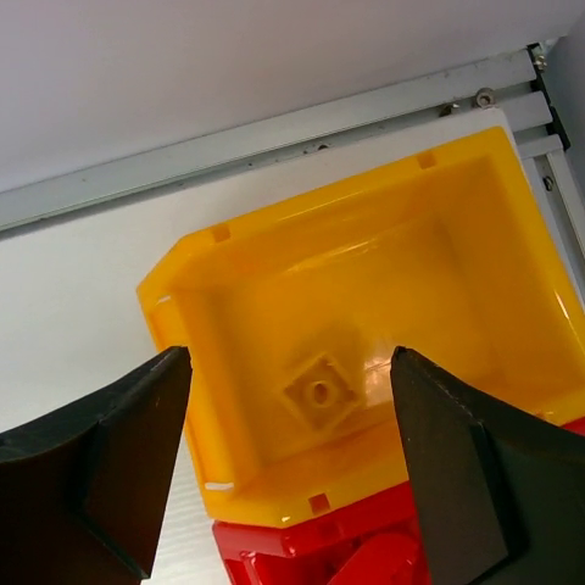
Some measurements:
Input: teleop check: sideways distance from claw to the metal rail near <268, 135>? Report lengths in mm. A rough figure will do. Just the number. Count right as positive.
Output: -13
Input: Quick check: fingertips to the yellow container near <196, 305>, along the approach axis, how far? Report lengths in mm. A rough figure will do. Just the number.
Output: 69
Input: Along the gripper's pointing direction, how far is the fingertip plane from the metal rail near <268, 135>? Report lengths in mm. A rough figure will do. Just the number.
Output: 185
Input: How far are the pincers' tips from the red container near <268, 549>? Report lengths in mm. A rough figure will do. Just the number.
Output: 91
Input: In the direction the gripper is pointing, how far off is the yellow brick near <319, 393>? Report lengths in mm. A rough figure will do. Just the number.
Output: 46
